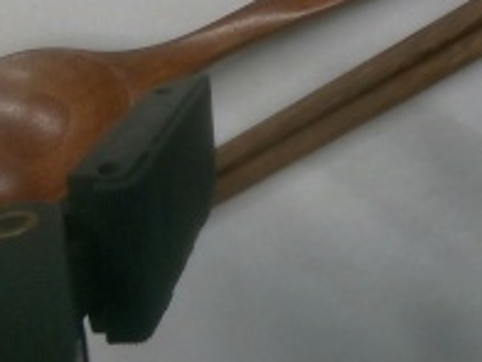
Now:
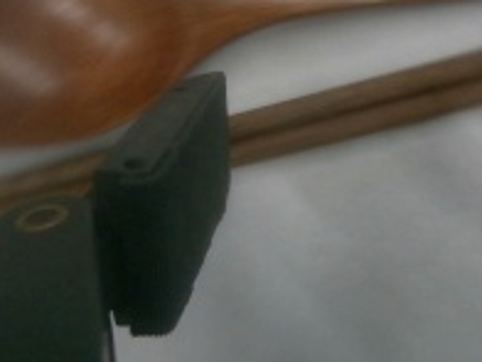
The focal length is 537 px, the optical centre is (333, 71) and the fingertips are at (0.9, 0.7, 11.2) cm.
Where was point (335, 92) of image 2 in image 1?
[284, 112]
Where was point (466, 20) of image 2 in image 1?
[390, 12]
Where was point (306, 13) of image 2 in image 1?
[230, 49]
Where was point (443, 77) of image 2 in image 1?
[380, 72]
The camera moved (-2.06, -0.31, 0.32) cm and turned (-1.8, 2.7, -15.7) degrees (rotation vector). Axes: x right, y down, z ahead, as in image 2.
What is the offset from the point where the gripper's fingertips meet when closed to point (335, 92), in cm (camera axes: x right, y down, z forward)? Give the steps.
Same point in image 1: (284, 112)
Lens distortion: small
Corrected for the turn = (284, 112) rotated by (1.8, -2.7, 15.7) degrees = (252, 77)
Shift in x = 252 - 335 = -83 px
Pixels from centre = 252 - 333 = -81 px
Depth = (focal length × move right - pixels from centre × move ahead) / shift = (537 × (-2.06) - (-81) × 0.32) / (-83) = (-1106.22 - (-25.92)) / (-83) = -1080.3 / (-83) = 13.0 cm
Right of the camera = (x - centre x) × depth / focal length = (335 - 333) × 13.0 / 537 = 0.0 cm
Down from the camera = (y - centre y) × depth / focal length = (92 - 71) × 13.0 / 537 = 0.5 cm
Offset = (right, down, depth) - fingertips = (0.0, 0.5, 13.0) - (0.9, 0.7, 11.2) = (-0.9, -0.2, 1.8) cm
Is that point where the fingertips would close? no
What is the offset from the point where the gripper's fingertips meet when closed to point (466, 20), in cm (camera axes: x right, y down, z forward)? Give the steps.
Same point in image 1: (390, 12)
Lens distortion: small
Corrected for the turn = (390, 12) rotated by (1.8, -2.7, 15.7) degrees = (381, 10)
Shift in x = 381 - 466 = -85 px
Pixels from centre = 381 - 333 = 48 px
Depth = (focal length × move right - pixels from centre × move ahead) / shift = (537 × (-2.06) - 48 × 0.32) / (-85) = (-1106.22 - 15.36) / (-85) = -1121.58 / (-85) = 13.2 cm
Right of the camera = (x - centre x) × depth / focal length = (466 - 333) × 13.2 / 537 = 3.3 cm
Down from the camera = (y - centre y) × depth / focal length = (20 - 71) × 13.2 / 537 = -1.3 cm
Offset = (right, down, depth) - fingertips = (3.3, -1.3, 13.2) - (0.9, 0.7, 11.2) = (2.4, -2.0, 2.0) cm
Is that point where the fingertips would close? no
